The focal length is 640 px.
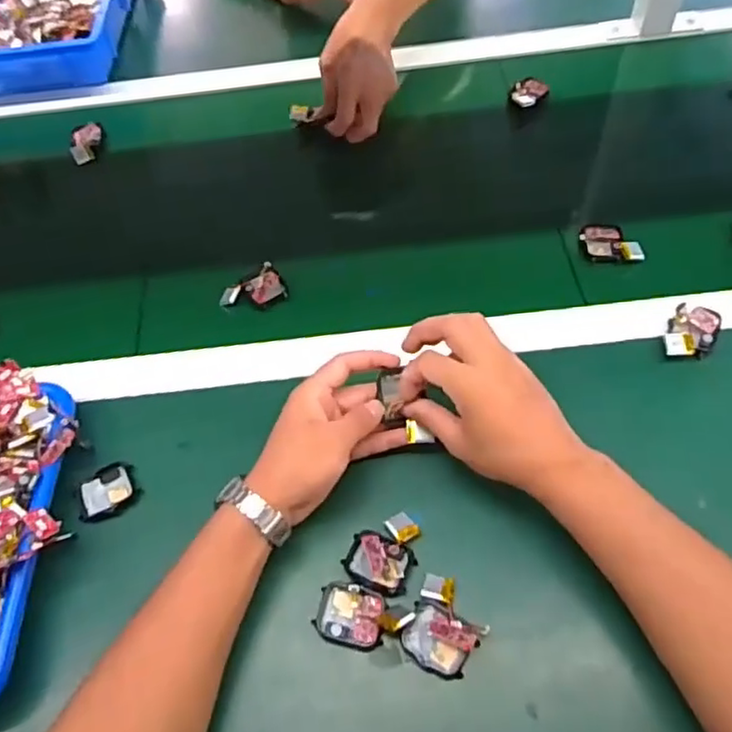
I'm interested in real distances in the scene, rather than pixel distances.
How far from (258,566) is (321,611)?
0.176 feet

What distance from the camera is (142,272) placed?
779 mm

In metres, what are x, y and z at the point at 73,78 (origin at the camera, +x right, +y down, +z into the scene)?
(-0.355, -0.348, 0.779)

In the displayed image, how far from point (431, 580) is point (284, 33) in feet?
2.465

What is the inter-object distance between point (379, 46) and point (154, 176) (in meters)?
0.295

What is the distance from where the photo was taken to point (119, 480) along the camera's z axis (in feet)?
1.664

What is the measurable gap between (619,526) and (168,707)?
28.8cm

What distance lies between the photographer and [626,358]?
1.756ft

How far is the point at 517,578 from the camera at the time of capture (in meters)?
0.437

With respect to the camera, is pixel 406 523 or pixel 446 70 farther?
pixel 446 70

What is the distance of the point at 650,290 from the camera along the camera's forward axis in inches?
23.69

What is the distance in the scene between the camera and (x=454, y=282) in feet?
2.072

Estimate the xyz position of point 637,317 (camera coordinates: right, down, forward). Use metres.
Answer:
(0.230, -0.041, 0.545)

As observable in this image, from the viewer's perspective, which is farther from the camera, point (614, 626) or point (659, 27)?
point (659, 27)

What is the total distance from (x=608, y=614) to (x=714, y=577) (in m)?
0.076

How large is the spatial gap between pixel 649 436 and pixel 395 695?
0.285 meters

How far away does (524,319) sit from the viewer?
0.579 meters

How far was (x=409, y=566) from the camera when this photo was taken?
0.454 m

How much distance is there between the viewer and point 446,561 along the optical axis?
0.452 m

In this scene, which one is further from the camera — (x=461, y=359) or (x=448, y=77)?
(x=448, y=77)

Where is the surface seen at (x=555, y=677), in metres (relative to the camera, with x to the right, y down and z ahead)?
(0.121, 0.198, 0.409)

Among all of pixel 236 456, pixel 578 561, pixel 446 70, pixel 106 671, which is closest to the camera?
pixel 106 671

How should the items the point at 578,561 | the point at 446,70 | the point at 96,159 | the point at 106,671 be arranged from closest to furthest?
1. the point at 106,671
2. the point at 578,561
3. the point at 96,159
4. the point at 446,70
